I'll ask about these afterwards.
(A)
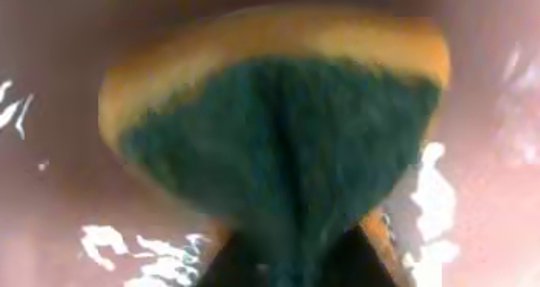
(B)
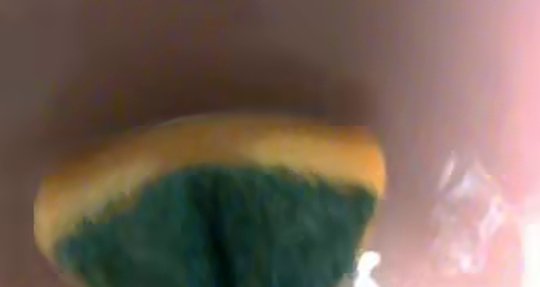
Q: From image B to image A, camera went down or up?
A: Down.
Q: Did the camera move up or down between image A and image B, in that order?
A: Up.
